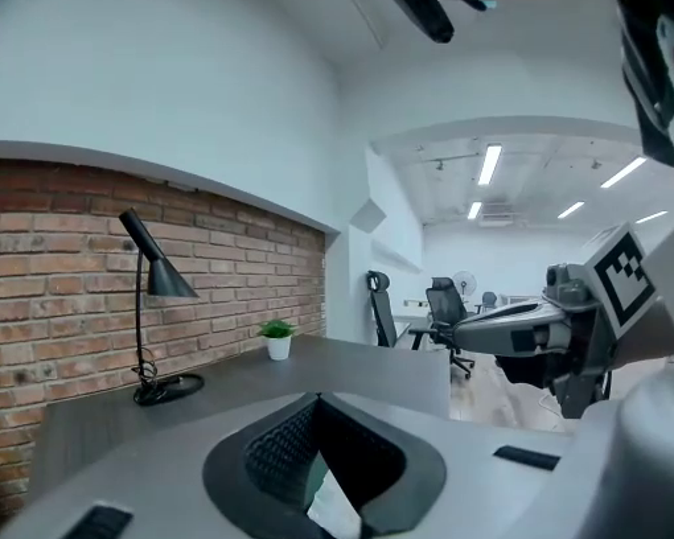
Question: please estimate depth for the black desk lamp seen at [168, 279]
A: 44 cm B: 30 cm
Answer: A

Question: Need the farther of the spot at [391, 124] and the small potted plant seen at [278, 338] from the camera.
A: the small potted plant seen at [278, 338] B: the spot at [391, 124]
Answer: B

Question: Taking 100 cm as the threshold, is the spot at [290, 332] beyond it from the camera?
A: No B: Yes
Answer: A

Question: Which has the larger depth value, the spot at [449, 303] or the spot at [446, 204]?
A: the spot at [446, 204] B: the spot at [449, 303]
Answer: A

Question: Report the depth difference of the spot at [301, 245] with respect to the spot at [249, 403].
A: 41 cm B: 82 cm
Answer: B

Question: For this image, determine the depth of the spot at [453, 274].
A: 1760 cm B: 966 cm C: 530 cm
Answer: C

